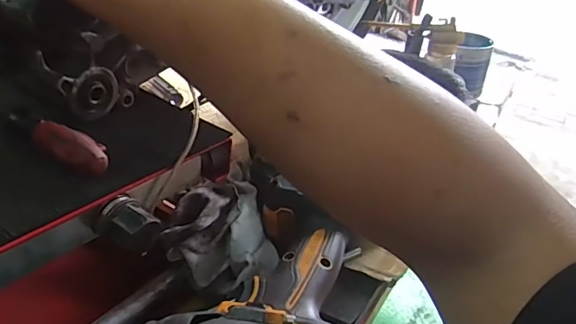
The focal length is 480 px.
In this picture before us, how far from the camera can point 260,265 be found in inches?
15.97

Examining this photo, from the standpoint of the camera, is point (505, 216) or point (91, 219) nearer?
point (505, 216)

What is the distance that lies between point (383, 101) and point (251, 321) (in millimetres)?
173

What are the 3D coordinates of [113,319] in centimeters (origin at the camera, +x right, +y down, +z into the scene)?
(-13.6, 12.3, 37.4)

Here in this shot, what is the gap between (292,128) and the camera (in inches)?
9.28

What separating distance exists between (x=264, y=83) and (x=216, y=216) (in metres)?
0.210

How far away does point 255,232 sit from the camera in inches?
16.65

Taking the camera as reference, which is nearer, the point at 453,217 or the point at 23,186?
the point at 453,217

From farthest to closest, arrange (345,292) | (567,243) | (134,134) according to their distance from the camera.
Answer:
1. (345,292)
2. (134,134)
3. (567,243)

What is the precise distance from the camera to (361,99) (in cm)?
22.6

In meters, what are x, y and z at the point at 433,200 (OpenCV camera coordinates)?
(0.069, 0.018, 0.227)

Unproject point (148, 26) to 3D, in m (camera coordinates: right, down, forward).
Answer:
(-0.067, -0.065, 0.229)

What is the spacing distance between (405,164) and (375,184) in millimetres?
17

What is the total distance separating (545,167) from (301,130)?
8.264ft

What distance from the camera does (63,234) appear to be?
0.959 ft

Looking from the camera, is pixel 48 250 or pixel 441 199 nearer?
pixel 441 199

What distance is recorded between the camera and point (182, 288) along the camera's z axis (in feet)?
1.354

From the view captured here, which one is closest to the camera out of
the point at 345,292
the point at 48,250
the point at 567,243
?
the point at 567,243

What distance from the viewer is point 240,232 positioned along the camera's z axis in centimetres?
41.3

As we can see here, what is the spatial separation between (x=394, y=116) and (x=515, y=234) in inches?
3.13

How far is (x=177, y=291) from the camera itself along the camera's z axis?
0.410 m

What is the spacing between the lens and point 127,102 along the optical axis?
391 millimetres

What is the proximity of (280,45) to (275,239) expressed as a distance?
248 mm
